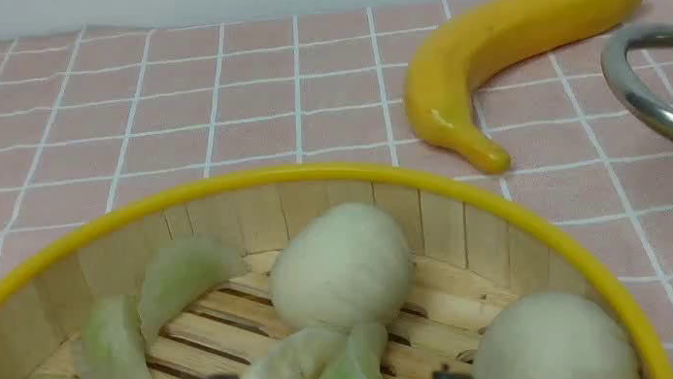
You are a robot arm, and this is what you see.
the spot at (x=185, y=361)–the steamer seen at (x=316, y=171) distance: 87 mm
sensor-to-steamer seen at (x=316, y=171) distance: 336 mm
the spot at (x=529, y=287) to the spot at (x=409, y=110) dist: 134 mm
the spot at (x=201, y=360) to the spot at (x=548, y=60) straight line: 258 mm
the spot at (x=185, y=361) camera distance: 317 mm
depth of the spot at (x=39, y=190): 423 mm
